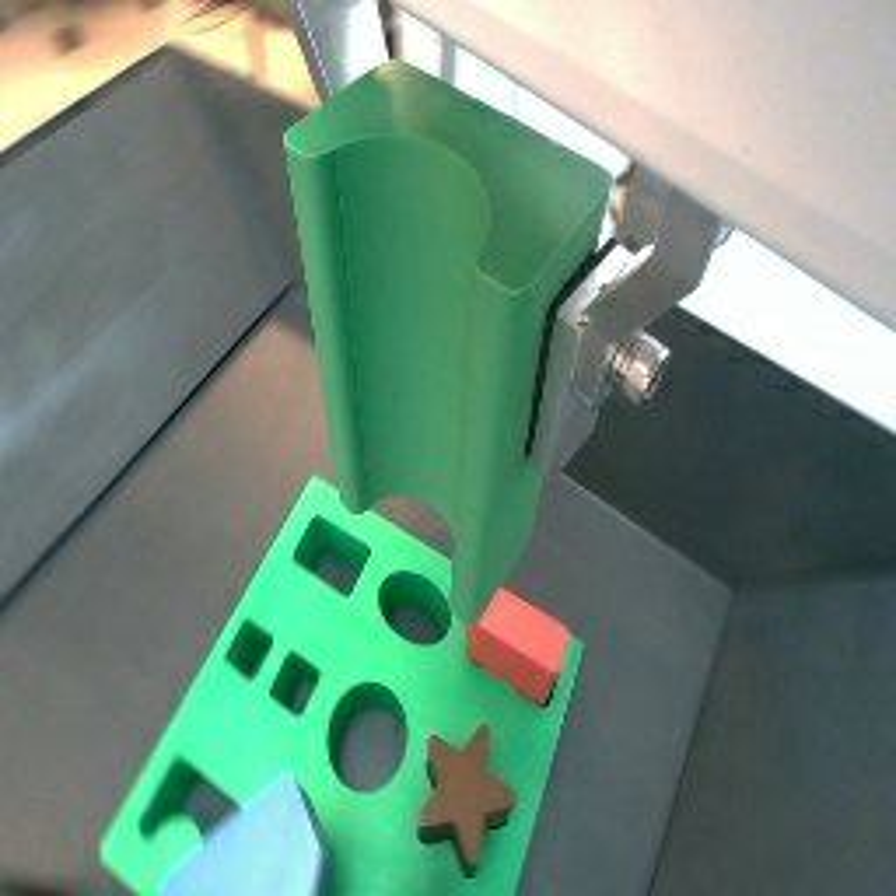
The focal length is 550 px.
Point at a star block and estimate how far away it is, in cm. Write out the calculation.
Pixel: (460, 799)
Opposite edges: (433, 794), (513, 803)
Apparent size = √((513 − 433)² + (803 − 794)²) = 81 px
Physical size ≈ 4.3 cm
Depth = focal length × physical size ÷ apparent size = 550 × 4.3 ÷ 81 = 29.2 cm
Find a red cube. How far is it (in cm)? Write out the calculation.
Pixel: (519, 638)
Opposite edges: (500, 677), (541, 612)
Apparent size = √((541 − 500)² + (677 − 612)²) = 77 px
Physical size ≈ 5.0 cm
Depth = focal length × physical size ÷ apparent size = 550 × 5.0 ÷ 77 = 35.7 cm
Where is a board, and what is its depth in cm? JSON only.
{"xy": [218, 743], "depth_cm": 35.3}
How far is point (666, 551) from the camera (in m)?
0.468
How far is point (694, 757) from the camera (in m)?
0.389
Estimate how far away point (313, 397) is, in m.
0.540
